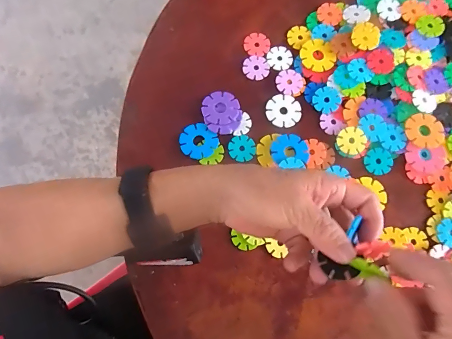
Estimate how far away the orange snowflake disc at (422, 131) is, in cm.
37.8
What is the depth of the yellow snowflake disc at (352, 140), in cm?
37.9
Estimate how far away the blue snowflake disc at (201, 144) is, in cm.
37.4
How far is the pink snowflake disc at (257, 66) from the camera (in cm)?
40.2
